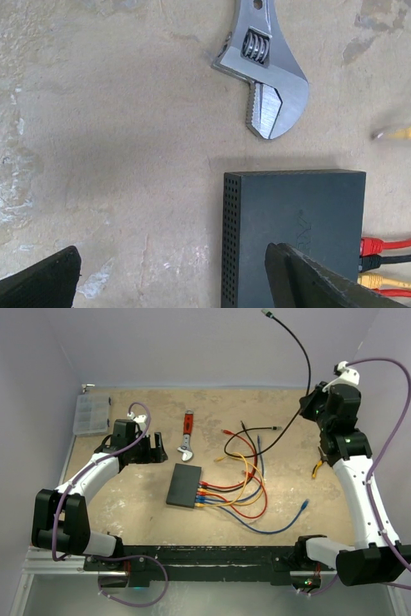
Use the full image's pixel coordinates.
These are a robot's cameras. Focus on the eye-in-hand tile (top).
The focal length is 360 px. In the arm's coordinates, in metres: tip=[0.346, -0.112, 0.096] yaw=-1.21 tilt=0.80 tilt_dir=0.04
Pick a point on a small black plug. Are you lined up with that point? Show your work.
Small black plug: pixel (369, 258)
Spot straight below the gripper: (143, 217)
Gap right in the image ≈ 0.178 m
Gap up in the image ≈ -0.039 m
Image right, in the arm's axes = (cos(yaw), sin(yaw)) = (cos(-1.21), sin(-1.21)) = (0.353, -0.936)
Image up, in the arm's axes = (-sin(yaw), cos(yaw)) = (0.936, 0.353)
Move = gap right × image right + gap up × image up = 0.178 × (0.353, -0.936) + (-0.039) × (0.936, 0.353) = (0.026, -0.180) m
Goal = tip + move = (0.346, -0.112) + (0.026, -0.180) = (0.372, -0.292) m
Length of the move = √(0.026² + (-0.180)²) = 0.182 m
Lined up (within 0.02 m)? 0.182 ≥ 0.02, so no
